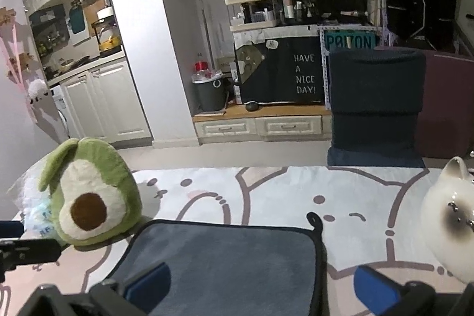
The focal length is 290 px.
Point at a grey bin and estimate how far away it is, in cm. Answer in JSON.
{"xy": [209, 90], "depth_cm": 205.9}
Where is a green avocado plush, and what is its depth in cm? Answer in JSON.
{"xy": [95, 202], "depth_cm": 41.8}
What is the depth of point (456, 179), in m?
0.310
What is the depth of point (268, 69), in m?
1.906
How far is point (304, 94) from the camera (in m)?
1.970
